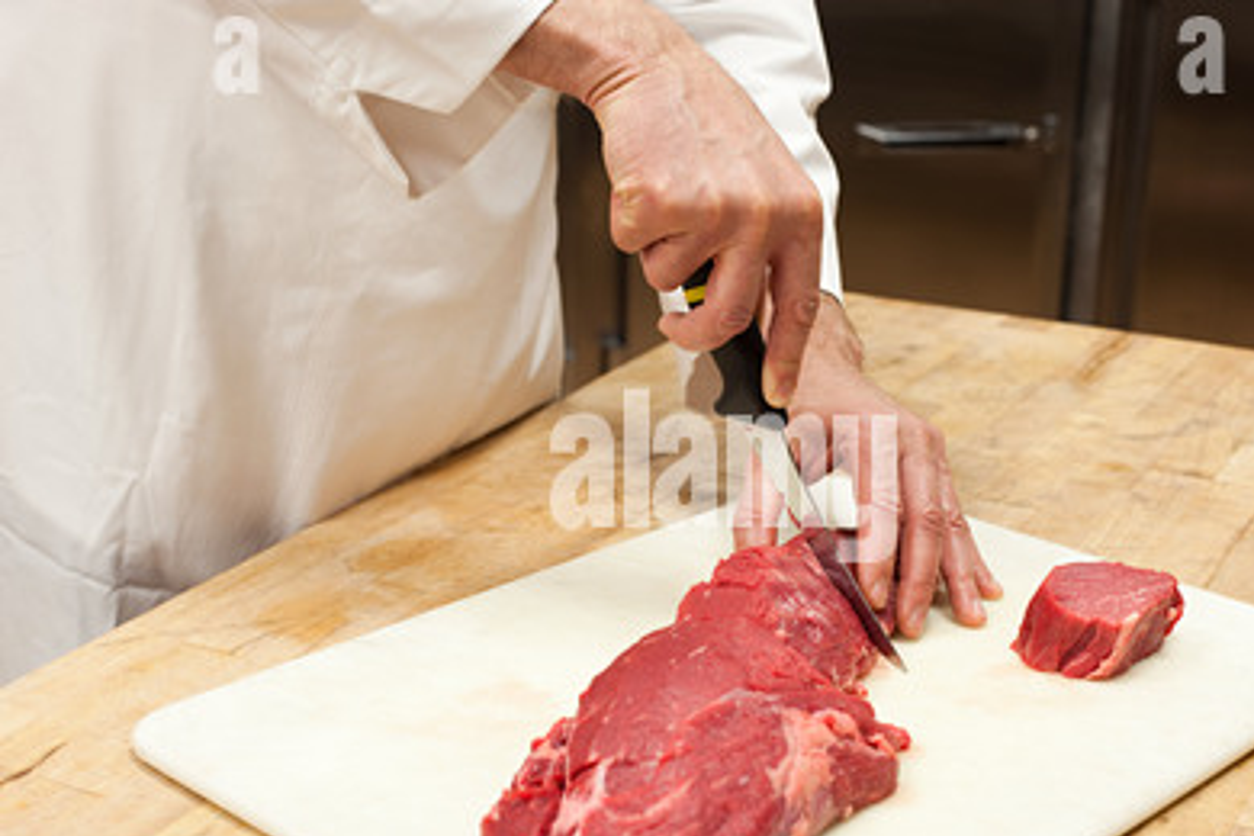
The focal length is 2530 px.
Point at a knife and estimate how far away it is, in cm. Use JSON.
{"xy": [779, 454], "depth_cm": 137.1}
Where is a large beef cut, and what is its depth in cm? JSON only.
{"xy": [705, 741], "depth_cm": 109.8}
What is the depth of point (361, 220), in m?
1.411
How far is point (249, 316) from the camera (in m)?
1.391
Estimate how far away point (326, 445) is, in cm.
141.9
